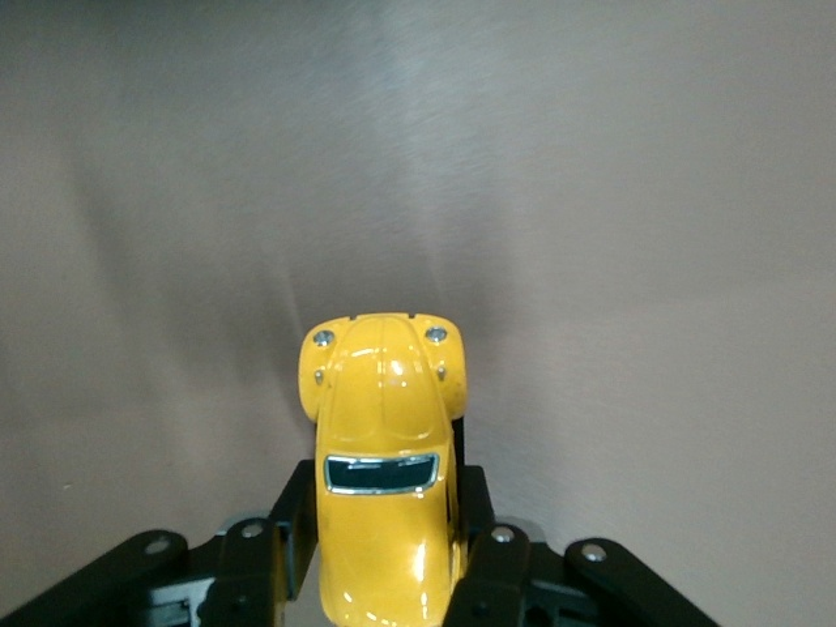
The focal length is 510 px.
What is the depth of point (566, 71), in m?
0.166
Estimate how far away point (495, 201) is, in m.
0.172
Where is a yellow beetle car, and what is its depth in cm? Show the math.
Position in the image: (382, 375)
Endpoints: (315, 470), (455, 470)
Size in the image = 455 - 315 = 140 px
Real size: about 3.8 cm
Distance from the camera = focal length * real size / size in the image = 510 * 3.8 / 140 = 13.8 cm
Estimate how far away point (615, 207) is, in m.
0.173
